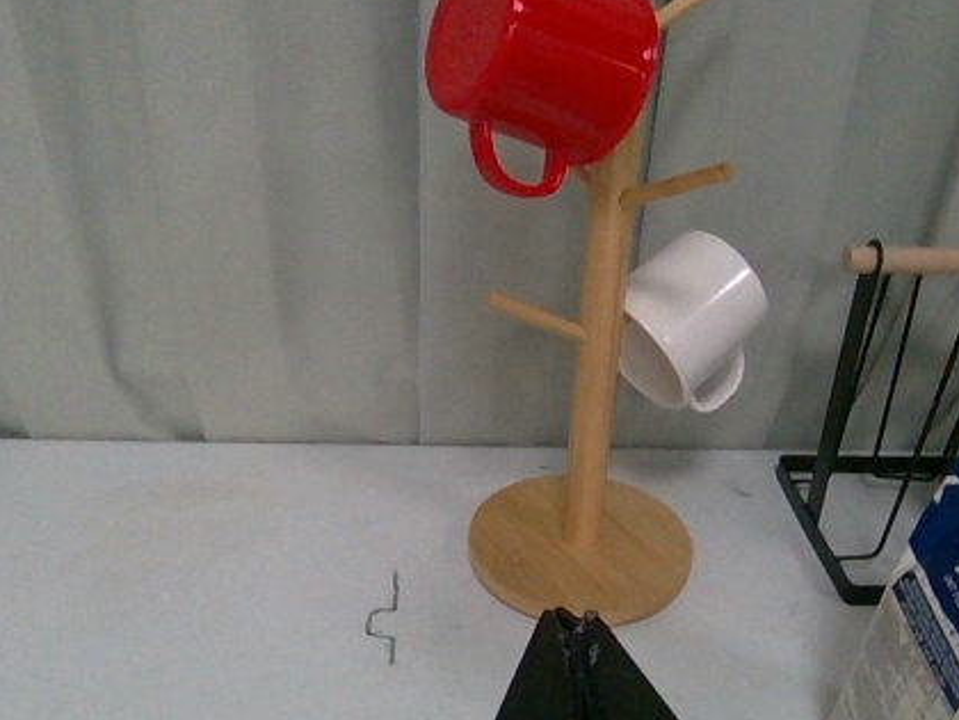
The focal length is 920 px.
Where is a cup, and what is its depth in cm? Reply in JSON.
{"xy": [540, 51], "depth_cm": 33.1}
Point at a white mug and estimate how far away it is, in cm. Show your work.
Location: (695, 298)
Edges: (658, 402), (717, 238)
Span in pixels = √((717 − 658)² + (402 − 238)²) = 174 px
Actual span ≈ 8.9 cm
Depth = focal length × actual span ÷ span in pixels = 920 × 8.9 ÷ 174 = 47.1 cm
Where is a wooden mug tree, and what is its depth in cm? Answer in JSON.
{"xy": [585, 542], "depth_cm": 50.4}
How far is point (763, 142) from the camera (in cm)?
47.9
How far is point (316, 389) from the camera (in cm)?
57.9
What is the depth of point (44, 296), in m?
0.53
